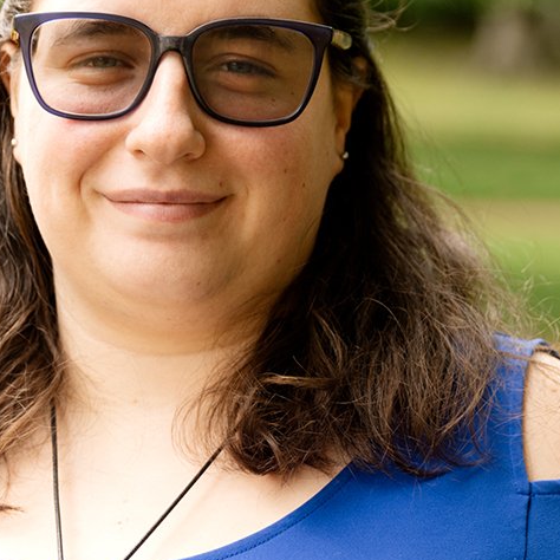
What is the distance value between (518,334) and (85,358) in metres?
0.65

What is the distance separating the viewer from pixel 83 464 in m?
1.99

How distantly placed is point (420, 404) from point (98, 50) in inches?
24.5

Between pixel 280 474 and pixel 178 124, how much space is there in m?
0.47

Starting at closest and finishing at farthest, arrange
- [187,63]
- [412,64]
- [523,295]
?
[187,63] → [523,295] → [412,64]

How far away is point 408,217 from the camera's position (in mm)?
2251

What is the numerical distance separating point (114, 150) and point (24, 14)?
0.23 metres

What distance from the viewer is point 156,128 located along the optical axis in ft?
5.91

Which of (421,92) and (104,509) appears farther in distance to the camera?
(421,92)

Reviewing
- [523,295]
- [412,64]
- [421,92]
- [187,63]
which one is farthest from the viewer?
[412,64]

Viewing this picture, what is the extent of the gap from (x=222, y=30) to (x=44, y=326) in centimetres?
61

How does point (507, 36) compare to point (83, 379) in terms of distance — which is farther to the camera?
point (507, 36)

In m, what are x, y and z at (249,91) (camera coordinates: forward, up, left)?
(1.87, 0.25, 0.04)

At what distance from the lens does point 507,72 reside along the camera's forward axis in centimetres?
3259

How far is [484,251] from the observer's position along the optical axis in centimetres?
236

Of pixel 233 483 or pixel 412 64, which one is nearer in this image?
pixel 233 483

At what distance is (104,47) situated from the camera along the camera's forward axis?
1.84m

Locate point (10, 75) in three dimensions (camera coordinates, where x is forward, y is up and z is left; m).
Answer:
(2.12, 0.31, 0.40)

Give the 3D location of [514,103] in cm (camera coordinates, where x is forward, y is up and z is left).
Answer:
(2604, 318, -422)

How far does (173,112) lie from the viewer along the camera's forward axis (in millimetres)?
1809

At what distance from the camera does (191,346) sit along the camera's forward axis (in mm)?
1983

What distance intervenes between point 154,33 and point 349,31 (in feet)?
1.18

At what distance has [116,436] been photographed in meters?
2.00
